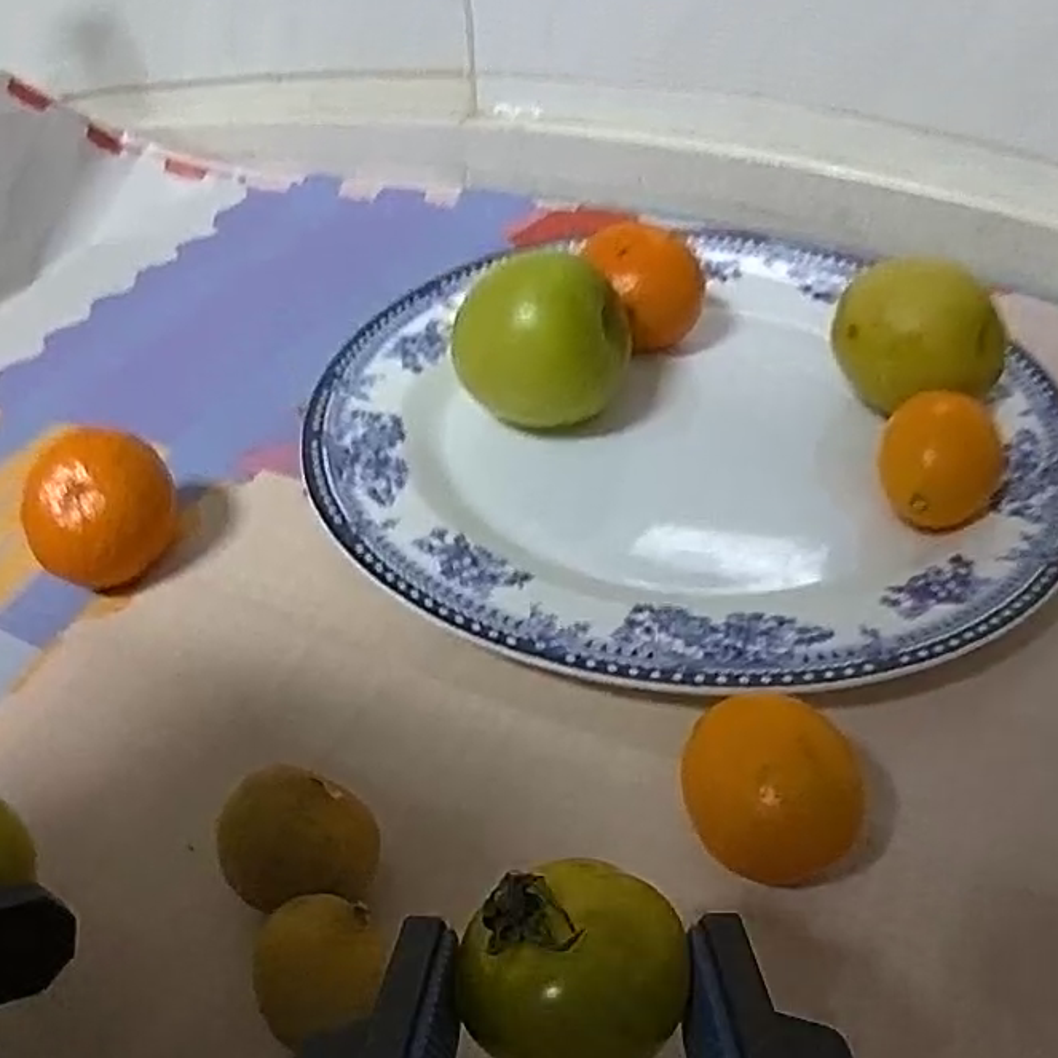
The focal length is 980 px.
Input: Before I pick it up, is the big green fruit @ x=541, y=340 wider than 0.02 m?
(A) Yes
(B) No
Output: A
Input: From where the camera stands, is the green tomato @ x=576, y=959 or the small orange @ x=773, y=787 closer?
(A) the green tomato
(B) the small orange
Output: A
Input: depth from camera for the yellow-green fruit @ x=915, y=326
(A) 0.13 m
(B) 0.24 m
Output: B
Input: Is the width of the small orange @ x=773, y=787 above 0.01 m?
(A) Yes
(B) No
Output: A
